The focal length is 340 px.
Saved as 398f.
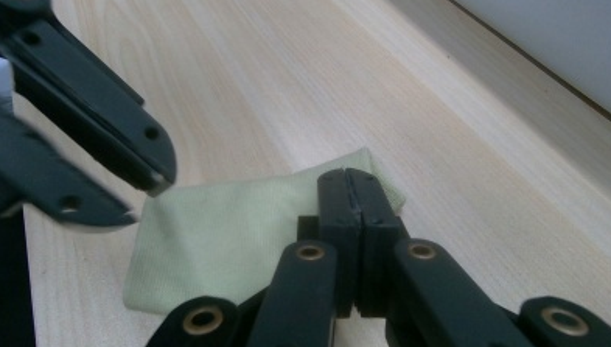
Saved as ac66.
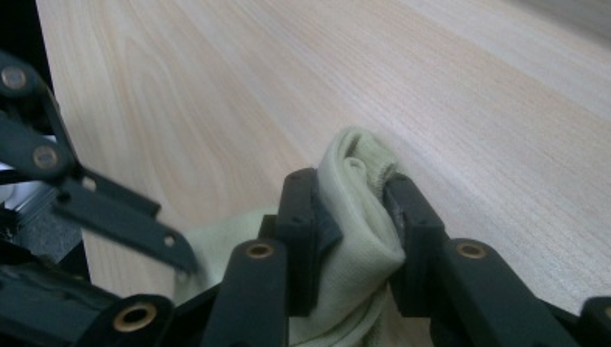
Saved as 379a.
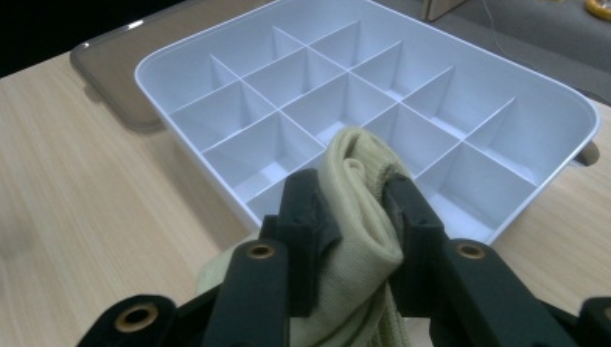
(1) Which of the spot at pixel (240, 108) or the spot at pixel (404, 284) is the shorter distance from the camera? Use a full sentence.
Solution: Of the spot at pixel (240, 108) and the spot at pixel (404, 284), the shallower in depth is the spot at pixel (404, 284).
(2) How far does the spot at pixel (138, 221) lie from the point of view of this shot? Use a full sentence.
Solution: The image puts the spot at pixel (138, 221) at a depth of 29.3 centimeters.
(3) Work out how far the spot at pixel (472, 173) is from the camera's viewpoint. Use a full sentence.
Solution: Seen from the camera, the spot at pixel (472, 173) lies at a depth of 25.2 centimeters.
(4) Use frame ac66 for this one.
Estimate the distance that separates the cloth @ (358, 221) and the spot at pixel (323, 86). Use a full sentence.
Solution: Going straight from the cloth @ (358, 221) to the spot at pixel (323, 86) covers 9.1 centimeters.
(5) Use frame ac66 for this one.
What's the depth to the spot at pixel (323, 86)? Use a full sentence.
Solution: Measured from the camera, the spot at pixel (323, 86) is 15.2 centimeters away.
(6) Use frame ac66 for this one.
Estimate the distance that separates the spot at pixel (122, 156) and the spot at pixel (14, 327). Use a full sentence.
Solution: The spot at pixel (122, 156) and the spot at pixel (14, 327) are 11.4 centimeters apart.
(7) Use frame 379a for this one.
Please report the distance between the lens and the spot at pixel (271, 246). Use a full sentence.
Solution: The camera sees the spot at pixel (271, 246) at a depth of 7.0 centimeters.
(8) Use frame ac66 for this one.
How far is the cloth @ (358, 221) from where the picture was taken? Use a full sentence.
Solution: In camera coordinates, the cloth @ (358, 221) has a depth of 7.6 centimeters.
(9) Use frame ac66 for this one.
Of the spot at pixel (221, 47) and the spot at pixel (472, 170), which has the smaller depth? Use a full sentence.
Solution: When the spot at pixel (221, 47) and the spot at pixel (472, 170) are compared by distance to the camera, the closer is the spot at pixel (472, 170).
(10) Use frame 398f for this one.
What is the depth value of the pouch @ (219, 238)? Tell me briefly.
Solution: The camera is separated from the pouch @ (219, 238) by 12.8 centimeters.
